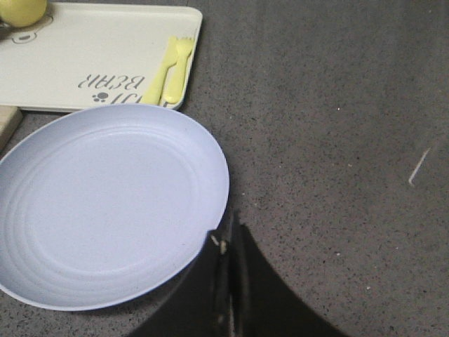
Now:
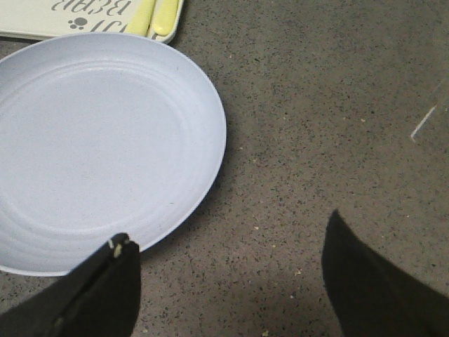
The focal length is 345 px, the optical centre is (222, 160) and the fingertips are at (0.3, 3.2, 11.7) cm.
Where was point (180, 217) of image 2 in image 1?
[191, 255]
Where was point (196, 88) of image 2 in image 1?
[202, 145]
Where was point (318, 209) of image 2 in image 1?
[315, 245]
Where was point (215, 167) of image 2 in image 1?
[220, 212]
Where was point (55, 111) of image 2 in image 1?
[81, 170]
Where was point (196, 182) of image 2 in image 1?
[204, 224]
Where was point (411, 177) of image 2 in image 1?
[397, 213]
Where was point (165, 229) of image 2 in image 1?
[178, 267]
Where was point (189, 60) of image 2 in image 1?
[195, 122]
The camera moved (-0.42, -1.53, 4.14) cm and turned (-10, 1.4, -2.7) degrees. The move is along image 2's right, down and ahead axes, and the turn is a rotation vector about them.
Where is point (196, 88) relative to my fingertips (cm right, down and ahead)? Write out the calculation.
In image 1: (202, 145)
Lens distortion: small
With the camera's turn undone = (202, 145) rotated by (10, -1.4, 2.7) degrees = (195, 82)
Parallax in y = 82 - 88 = -6 px, too small to triangulate
Depth by eye ≈ 31.1 cm
Right of the camera = (x - centre x) · depth / focal length = (196 - 222) · 31.1 / 345 = -2.3 cm
Down from the camera = (y - centre y) · depth / focal length = (88 - 160) · 31.1 / 345 = -6.5 cm
From the fingertips = (right, down, depth) - fingertips = (-2.3, -6.5, 31.1) - (0.3, 3.2, 11.7) = (-2.6, -9.7, 19.4) cm
Would closing now pinch that exact spot? no
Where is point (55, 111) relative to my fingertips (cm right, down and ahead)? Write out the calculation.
In image 1: (81, 170)
Lens distortion: small
With the camera's turn undone = (81, 170) rotated by (10, -1.4, 2.7) degrees = (70, 102)
Parallax in x = 70 - 55 = 15 px
Pixels from centre = 70 - 222 = -152 px
Depth = (focal length · move right - pixels from centre · move ahead) / parallax = (345 · (-0.42) - (-152) · 4.14) / 15 = (-144.9 - (-629.28)) / 15 = 484.38 / 15 = 32.3 cm
Right of the camera ≈ -15.5 cm
Down from the camera ≈ -4.5 cm
From the fingertips = (right, down, depth) - fingertips = (-15.5, -4.5, 32.3) - (0.3, 3.2, 11.7) = (-15.8, -7.7, 20.6) cm
Would closing now pinch that exact spot? no
